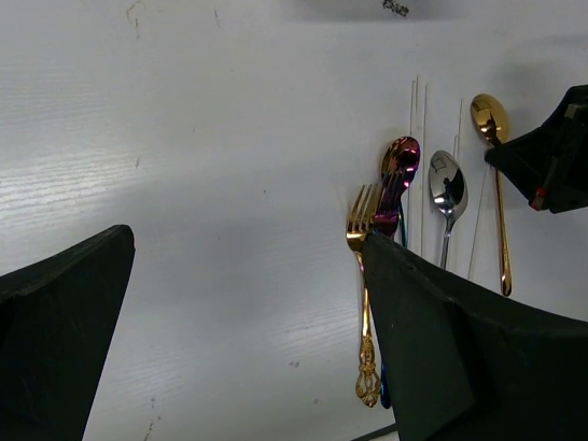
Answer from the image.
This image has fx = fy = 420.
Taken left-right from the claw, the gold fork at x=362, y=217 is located 9 cm right.
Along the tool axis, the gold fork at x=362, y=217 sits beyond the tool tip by 14 cm.
